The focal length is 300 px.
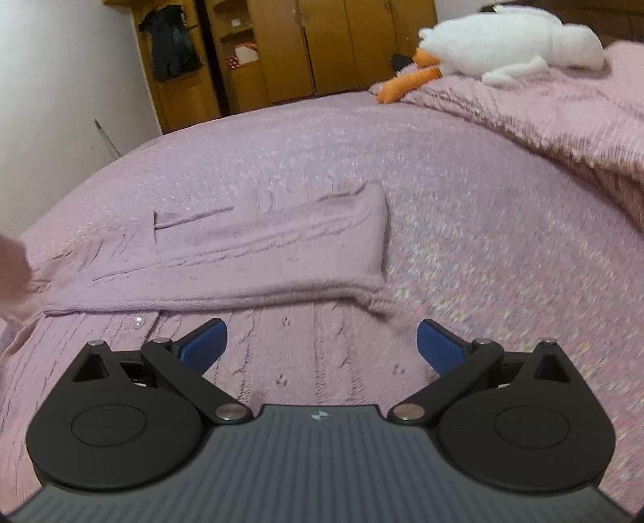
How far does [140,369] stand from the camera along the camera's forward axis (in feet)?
0.251

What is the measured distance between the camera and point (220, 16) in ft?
6.847

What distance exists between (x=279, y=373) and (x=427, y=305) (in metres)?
0.113

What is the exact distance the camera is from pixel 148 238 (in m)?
0.335

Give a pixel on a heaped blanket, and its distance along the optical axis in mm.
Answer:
(543, 121), 386 mm

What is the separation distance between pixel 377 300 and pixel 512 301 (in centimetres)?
10.5

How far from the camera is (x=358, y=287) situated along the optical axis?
21.4cm

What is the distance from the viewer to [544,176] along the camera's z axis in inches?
13.20

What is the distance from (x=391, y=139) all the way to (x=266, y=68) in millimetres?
2183

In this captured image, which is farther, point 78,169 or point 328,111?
point 78,169

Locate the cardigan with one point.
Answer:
(282, 250)

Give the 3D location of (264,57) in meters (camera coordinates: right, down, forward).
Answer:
(-0.510, -1.655, 2.022)

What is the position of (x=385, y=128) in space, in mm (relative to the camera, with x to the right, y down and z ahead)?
(120, -273, 572)

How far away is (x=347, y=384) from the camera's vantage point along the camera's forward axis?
0.547 ft

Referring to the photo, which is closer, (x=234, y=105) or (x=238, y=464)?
(x=238, y=464)

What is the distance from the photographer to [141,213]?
418 mm

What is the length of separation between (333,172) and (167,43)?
9.903ft

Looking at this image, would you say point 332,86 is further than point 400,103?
Yes

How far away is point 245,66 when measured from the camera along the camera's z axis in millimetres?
2183
